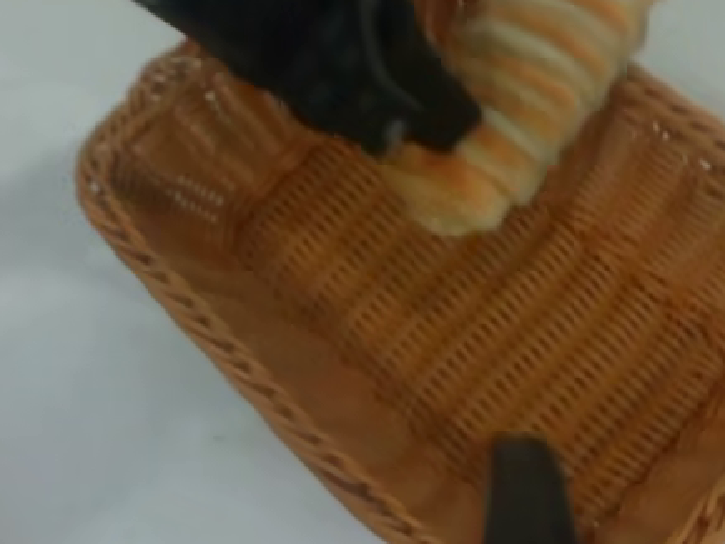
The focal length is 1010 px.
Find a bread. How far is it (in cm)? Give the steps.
Position in the image: (527, 55)
Endpoints: (467, 21), (598, 109)
Apparent size = √((598 − 467)² + (109 − 21)²) = 158 px
Physical size ≈ 6.0 cm
Depth = focal length × physical size ÷ apparent size = 1010 × 6.0 ÷ 158 = 38.4 cm
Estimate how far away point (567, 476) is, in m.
0.433
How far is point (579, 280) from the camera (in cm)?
46.3
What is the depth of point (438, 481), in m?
0.422
